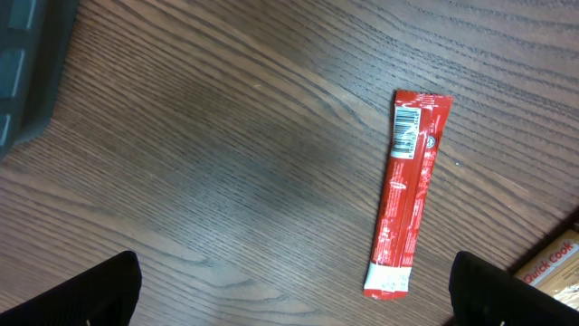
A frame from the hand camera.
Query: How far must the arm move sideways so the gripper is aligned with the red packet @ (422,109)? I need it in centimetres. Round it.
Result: right: 9
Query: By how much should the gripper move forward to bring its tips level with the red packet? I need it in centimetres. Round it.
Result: 11
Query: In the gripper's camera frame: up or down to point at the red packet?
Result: up
